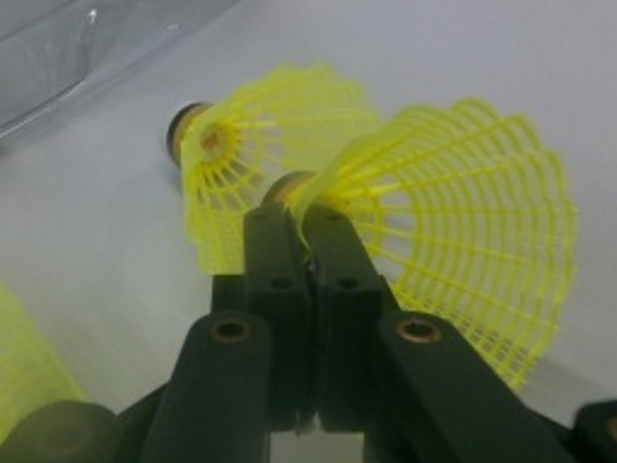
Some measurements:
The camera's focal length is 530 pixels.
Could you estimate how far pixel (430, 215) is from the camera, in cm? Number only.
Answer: 12.9
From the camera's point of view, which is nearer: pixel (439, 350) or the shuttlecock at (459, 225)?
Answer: pixel (439, 350)
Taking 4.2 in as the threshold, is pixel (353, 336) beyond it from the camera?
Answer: nope
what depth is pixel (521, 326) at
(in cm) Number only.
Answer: 11.8
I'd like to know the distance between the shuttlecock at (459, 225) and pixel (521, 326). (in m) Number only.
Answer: 0.025
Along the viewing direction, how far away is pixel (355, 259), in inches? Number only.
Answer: 3.3
